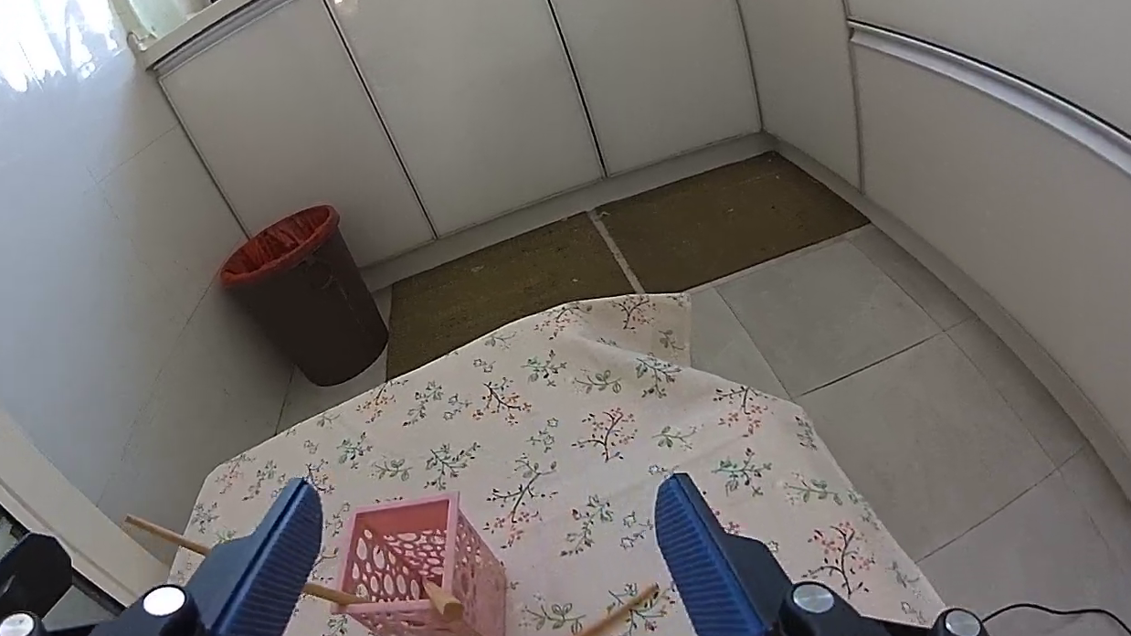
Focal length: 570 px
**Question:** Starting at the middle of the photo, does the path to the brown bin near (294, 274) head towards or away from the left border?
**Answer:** towards

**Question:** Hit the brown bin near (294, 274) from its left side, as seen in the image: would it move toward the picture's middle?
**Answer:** yes

